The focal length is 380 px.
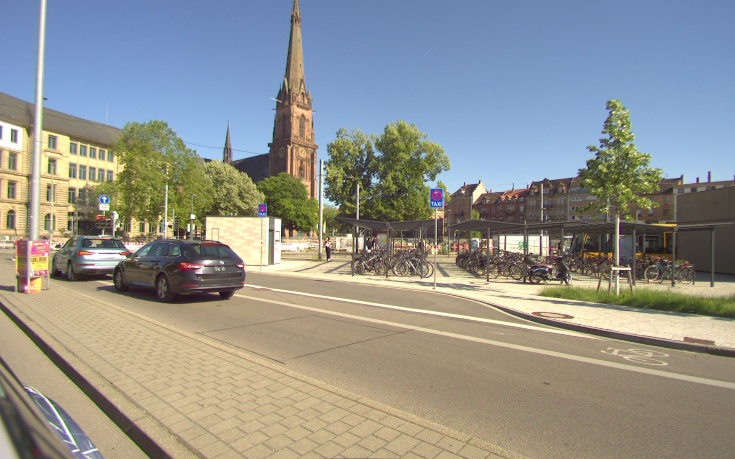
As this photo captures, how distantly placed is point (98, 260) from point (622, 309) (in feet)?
51.8

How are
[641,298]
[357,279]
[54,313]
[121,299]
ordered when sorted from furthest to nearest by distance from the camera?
[357,279]
[641,298]
[121,299]
[54,313]

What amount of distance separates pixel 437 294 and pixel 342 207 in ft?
177

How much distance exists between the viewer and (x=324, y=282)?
1430cm

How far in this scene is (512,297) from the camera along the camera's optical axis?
434 inches

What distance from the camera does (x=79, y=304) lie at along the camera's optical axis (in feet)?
25.4

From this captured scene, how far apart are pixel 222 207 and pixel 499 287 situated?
64.7 metres

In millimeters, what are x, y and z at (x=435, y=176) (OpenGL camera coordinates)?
(11763, 8072, -60675)

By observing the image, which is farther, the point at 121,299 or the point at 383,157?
the point at 383,157

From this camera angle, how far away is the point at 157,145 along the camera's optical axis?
62248 millimetres

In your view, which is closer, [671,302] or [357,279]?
[671,302]

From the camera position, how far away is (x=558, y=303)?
9.84 metres

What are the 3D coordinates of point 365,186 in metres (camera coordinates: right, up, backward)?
(0.59, 6.96, -65.98)

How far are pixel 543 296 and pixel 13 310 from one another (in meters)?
13.2

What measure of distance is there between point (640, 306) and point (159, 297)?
1189cm

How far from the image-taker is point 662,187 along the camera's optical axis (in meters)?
10.7

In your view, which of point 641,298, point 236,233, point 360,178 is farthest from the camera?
point 360,178

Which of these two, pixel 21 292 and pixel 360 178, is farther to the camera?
pixel 360 178

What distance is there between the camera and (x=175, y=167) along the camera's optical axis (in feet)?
200

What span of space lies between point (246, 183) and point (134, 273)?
228 feet

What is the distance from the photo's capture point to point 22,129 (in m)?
62.4

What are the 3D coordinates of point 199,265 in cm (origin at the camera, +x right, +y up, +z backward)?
(-368, -82, -863)

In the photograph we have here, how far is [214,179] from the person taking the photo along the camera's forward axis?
72423 mm
